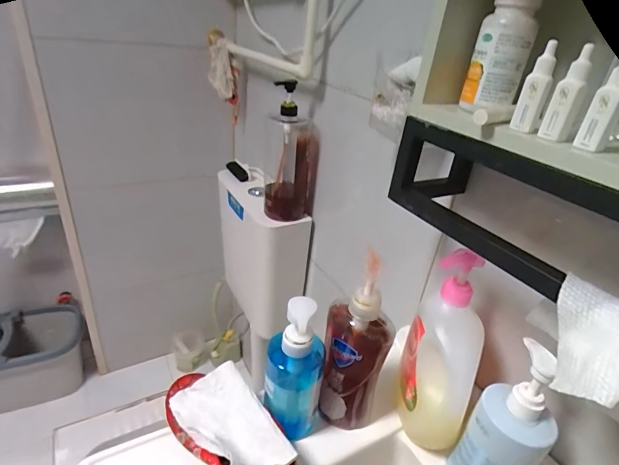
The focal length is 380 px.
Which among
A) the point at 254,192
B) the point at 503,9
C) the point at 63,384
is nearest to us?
the point at 503,9

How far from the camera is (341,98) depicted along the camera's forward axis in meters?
0.762

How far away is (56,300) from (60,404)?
36.7 cm

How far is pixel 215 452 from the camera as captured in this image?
1.317 feet

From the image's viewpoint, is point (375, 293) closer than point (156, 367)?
Yes

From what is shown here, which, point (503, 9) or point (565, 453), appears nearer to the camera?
point (503, 9)

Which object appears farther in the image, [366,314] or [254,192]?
[254,192]

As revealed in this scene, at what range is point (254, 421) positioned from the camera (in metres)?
0.433

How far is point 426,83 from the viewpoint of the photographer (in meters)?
0.387

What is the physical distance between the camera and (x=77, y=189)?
1.251 metres

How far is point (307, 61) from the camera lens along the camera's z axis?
70.1 centimetres

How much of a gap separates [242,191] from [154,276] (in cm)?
73.1

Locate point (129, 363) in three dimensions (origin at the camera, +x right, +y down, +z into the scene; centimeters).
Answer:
(-74.0, 53.8, 154.2)

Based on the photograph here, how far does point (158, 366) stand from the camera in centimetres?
148.8

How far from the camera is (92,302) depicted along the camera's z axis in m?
1.458

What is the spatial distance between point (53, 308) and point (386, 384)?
1.348 metres

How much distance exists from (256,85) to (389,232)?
536 millimetres

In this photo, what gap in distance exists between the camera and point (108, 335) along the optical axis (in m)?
1.515

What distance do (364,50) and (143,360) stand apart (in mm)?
1445

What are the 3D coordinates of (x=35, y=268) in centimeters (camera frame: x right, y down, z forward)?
(-95.6, 12.5, 131.0)

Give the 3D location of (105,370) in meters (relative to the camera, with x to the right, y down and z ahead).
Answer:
(-0.816, 0.555, 1.502)

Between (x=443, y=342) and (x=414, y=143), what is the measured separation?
236 mm

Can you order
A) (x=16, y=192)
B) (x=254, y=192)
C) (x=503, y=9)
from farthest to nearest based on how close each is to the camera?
(x=16, y=192) > (x=254, y=192) > (x=503, y=9)
